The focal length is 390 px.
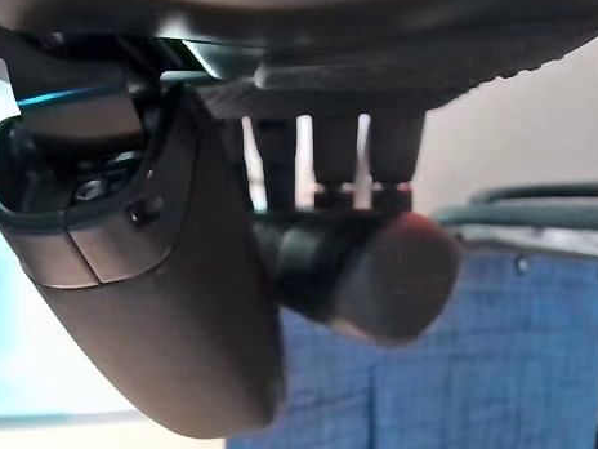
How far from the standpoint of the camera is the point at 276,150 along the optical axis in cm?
12.6

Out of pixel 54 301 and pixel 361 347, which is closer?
pixel 54 301

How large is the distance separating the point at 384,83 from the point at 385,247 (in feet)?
0.126

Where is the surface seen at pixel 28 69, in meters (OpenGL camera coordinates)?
(-0.036, 0.020, -0.051)

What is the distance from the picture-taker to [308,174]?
135mm

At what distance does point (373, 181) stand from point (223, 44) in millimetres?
74

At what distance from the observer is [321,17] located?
0.049m

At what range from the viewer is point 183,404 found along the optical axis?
0.071 m

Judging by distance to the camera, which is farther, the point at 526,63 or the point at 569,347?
the point at 569,347

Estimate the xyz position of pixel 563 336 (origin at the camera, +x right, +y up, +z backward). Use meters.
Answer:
(0.247, -0.105, -0.369)

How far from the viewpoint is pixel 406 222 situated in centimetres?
9.6

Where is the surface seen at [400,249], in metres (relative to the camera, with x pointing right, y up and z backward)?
(0.024, -0.006, -0.093)

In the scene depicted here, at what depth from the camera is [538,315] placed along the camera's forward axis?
1.171 feet

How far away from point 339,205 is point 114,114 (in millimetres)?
78

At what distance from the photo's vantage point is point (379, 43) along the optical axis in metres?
0.055

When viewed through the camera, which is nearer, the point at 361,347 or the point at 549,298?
the point at 361,347

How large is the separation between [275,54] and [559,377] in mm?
423

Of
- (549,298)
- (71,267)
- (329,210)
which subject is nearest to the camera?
(71,267)

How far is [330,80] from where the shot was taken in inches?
2.55

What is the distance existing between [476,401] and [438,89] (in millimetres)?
315

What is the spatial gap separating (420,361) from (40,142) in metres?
0.296

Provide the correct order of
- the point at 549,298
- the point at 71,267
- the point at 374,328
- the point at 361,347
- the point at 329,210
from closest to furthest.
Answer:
the point at 71,267, the point at 374,328, the point at 329,210, the point at 361,347, the point at 549,298

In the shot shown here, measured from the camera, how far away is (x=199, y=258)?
0.059 m
